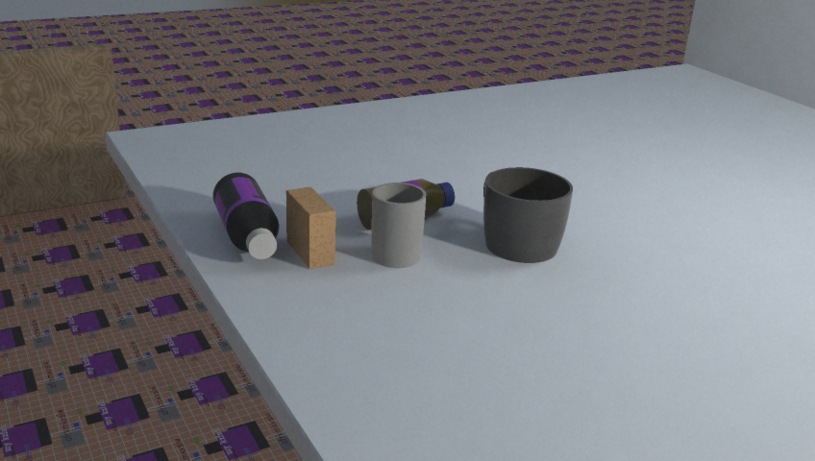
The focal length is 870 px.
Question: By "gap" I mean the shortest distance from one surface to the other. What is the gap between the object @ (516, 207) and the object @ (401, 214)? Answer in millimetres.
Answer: Around 72 millimetres.

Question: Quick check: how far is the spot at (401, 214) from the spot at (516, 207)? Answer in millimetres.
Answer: Around 125 millimetres.

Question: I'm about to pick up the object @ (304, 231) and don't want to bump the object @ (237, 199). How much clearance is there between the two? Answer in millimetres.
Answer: Around 11 millimetres.

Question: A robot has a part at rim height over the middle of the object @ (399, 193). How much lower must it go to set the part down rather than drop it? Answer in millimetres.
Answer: Around 72 millimetres.

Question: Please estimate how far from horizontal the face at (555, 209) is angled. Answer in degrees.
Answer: Around 89 deg.

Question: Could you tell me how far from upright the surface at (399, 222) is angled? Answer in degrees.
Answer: Around 1 deg.

